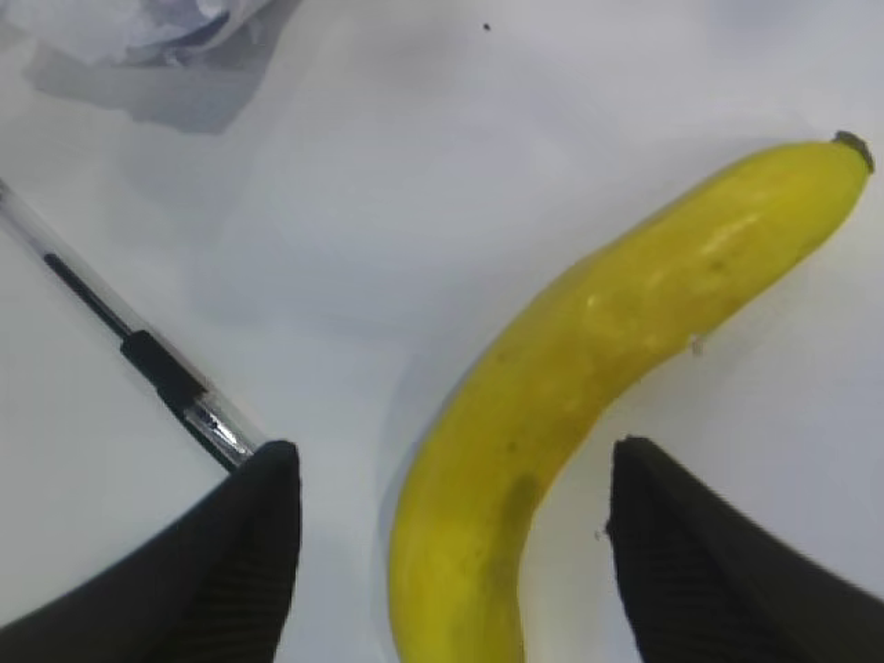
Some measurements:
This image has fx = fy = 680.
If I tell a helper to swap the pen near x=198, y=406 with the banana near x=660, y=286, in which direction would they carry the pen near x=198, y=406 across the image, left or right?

right

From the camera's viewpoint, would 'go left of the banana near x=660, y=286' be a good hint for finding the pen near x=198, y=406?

yes

